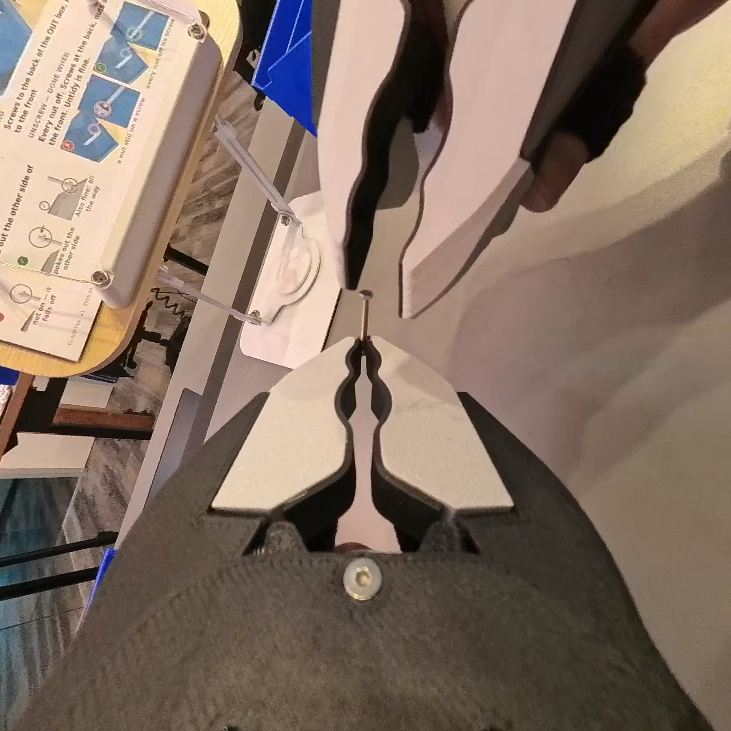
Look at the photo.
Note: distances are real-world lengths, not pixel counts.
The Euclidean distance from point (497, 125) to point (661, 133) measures 196 millimeters.
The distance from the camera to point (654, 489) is 150 millimeters.
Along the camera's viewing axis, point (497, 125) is 78 millimeters out.
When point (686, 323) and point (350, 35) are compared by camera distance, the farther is point (686, 323).
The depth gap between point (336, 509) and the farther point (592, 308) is 113 millimeters.
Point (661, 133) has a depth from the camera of 185 millimeters.
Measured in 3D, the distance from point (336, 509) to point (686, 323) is 200 millimeters.
